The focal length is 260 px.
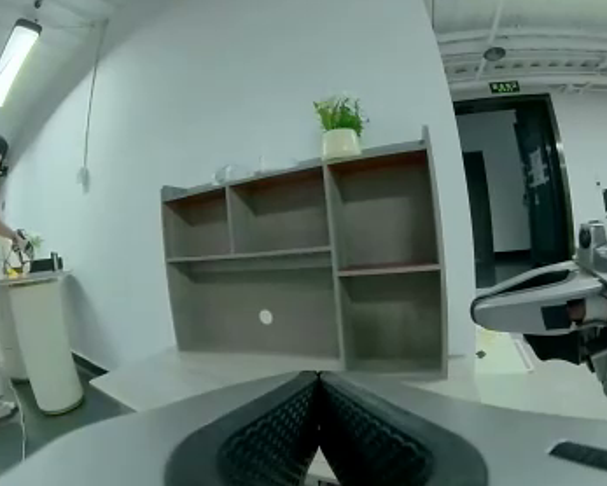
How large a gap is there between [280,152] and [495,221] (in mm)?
4091

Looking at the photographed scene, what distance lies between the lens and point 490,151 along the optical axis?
11.411 feet

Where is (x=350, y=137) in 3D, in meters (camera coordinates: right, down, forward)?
(0.121, -0.277, 0.648)

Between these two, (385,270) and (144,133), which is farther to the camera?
(144,133)

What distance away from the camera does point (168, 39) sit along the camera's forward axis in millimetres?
1129

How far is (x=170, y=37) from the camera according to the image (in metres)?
1.123

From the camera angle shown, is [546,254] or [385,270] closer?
[385,270]

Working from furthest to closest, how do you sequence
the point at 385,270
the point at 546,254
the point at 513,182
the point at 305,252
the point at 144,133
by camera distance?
the point at 513,182, the point at 546,254, the point at 144,133, the point at 305,252, the point at 385,270

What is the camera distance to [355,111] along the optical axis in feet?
2.069

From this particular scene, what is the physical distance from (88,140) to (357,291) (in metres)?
1.949

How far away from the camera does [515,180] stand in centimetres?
335.3

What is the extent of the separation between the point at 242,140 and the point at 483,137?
4264 mm

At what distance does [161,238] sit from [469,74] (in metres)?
3.802

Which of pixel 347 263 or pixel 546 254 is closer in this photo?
pixel 347 263

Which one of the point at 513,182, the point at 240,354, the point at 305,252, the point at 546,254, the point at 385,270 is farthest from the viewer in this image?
the point at 513,182

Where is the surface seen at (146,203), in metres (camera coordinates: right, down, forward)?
(-0.759, -0.187, 1.171)

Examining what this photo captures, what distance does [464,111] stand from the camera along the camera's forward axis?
3216 millimetres

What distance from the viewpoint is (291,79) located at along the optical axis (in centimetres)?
83.6

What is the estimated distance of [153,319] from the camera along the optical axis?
1185 mm

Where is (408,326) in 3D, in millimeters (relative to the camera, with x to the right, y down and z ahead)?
(303, 245, 710)

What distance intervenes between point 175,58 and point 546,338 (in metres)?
1.615

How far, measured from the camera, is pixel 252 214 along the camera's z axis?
2.928 feet

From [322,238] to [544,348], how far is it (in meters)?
0.667
